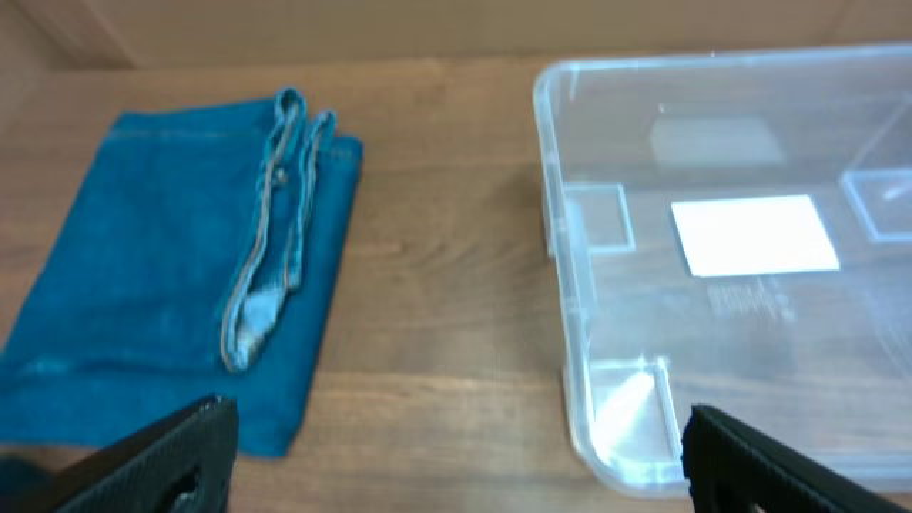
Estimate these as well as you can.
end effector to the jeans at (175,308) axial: 22.9 cm.
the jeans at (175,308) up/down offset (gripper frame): 11.8 cm down.
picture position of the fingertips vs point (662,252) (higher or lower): Lower.
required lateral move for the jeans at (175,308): Left.
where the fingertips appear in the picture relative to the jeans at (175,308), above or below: Below.
